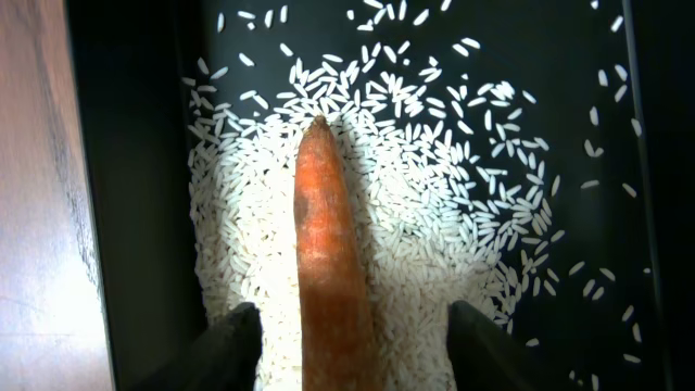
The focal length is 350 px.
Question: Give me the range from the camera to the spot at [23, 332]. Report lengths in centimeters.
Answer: Approx. 13.3 cm

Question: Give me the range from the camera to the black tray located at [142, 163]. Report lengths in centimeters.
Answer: Approx. 10.9 cm

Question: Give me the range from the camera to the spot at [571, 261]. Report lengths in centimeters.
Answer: Approx. 12.9 cm

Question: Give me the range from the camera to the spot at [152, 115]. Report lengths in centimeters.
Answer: Approx. 11.7 cm

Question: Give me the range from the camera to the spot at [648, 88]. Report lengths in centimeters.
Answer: Approx. 12.5 cm

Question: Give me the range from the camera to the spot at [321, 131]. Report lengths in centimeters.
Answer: Approx. 11.4 cm

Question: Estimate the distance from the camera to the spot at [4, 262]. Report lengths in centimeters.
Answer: Approx. 13.3 cm

